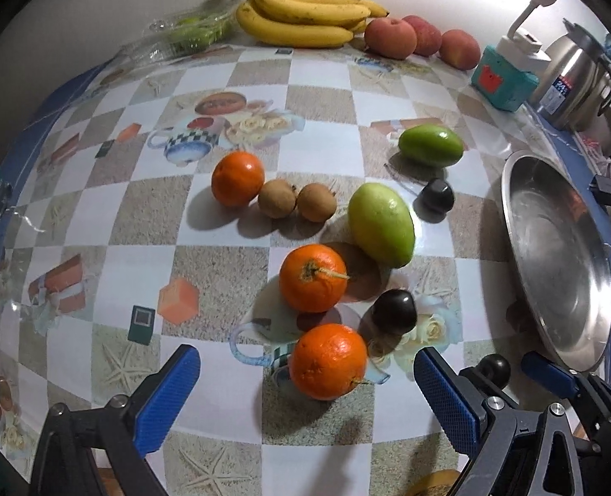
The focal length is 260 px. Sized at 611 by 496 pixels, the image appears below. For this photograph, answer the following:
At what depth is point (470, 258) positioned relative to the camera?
0.550 ft

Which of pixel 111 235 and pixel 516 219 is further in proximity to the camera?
pixel 516 219

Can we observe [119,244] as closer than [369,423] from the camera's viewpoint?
No

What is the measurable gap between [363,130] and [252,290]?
166 millimetres

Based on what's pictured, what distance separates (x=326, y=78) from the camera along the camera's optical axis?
9.43 inches

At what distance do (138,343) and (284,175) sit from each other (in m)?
0.16

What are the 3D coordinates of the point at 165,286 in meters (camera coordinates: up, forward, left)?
(-0.024, 0.150, 0.092)

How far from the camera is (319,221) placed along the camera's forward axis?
0.16m

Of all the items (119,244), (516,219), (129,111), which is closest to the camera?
(119,244)

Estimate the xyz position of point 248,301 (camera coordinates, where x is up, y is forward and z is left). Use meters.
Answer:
(-0.032, 0.150, 0.034)

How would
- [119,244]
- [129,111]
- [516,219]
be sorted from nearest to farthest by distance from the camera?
[119,244] < [516,219] < [129,111]

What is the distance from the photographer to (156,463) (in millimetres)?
102

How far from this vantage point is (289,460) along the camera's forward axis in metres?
0.11

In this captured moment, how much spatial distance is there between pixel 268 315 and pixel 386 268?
0.08 metres

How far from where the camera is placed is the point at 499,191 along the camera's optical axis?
0.644ft

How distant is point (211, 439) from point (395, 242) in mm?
160

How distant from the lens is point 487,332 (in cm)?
14.6

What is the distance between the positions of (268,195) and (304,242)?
1.49 inches

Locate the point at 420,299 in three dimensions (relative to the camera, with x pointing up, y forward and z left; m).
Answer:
(-0.033, 0.155, -0.075)

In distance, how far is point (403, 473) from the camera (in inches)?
4.22

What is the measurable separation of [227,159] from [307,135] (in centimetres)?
8.1

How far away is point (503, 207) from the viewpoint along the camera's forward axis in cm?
15.0
